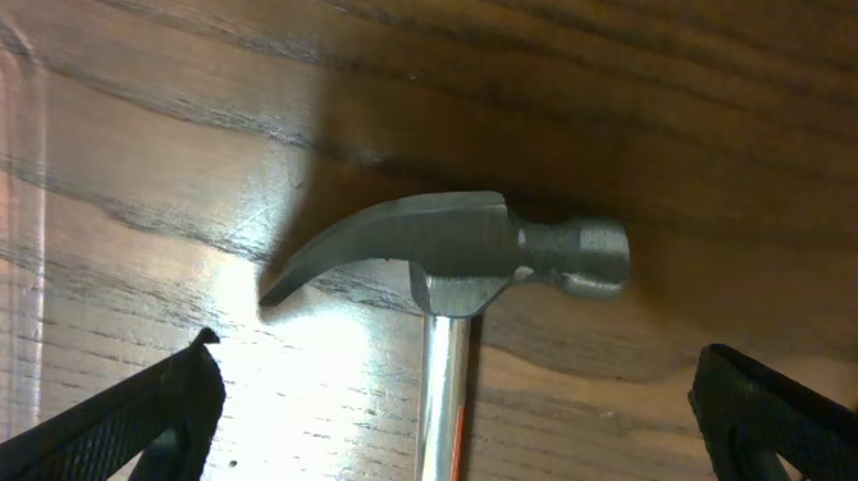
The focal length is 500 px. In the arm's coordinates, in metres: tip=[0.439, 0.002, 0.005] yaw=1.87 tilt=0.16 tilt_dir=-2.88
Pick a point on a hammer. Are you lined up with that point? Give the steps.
Hammer: pixel (473, 244)
Going straight down, the gripper lands at: (452, 343)
Error right in the picture ~ 0.003 m
Error up in the picture ~ 0.028 m
Picture right, in the arm's axes = (cos(yaw), sin(yaw)) = (cos(1.87), sin(1.87)) = (-0.295, 0.956)
Picture up, in the arm's axes = (-sin(yaw), cos(yaw)) = (-0.956, -0.295)
Move = error right * picture right + error up * picture up = 0.003 * (-0.295, 0.956) + 0.028 * (-0.956, -0.295) = (-0.028, -0.005) m
Target = tip + move = (0.439, 0.002) + (-0.028, -0.005) = (0.411, -0.003) m
Distance to move = sqrt((-0.028)**2 + (-0.005)**2) = 0.028 m
Lined up (within 0.02 m)? 0.028 >= 0.02, so no
